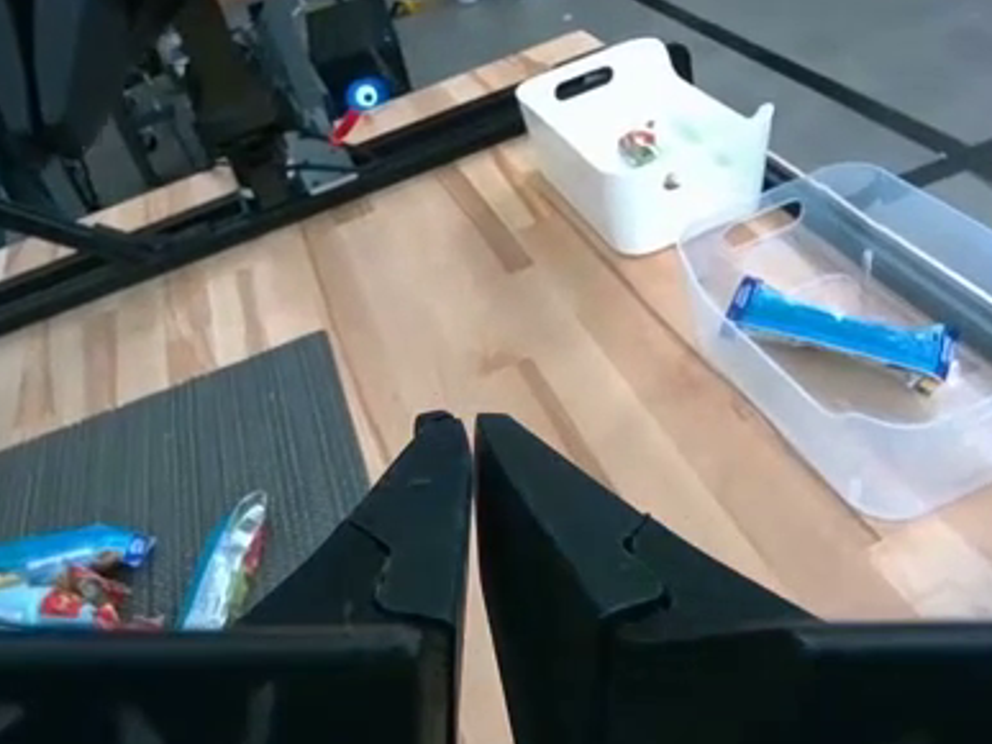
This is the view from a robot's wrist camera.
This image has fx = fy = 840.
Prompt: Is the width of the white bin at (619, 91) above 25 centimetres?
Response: Nope

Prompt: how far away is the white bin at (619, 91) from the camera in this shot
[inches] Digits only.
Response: 29.3

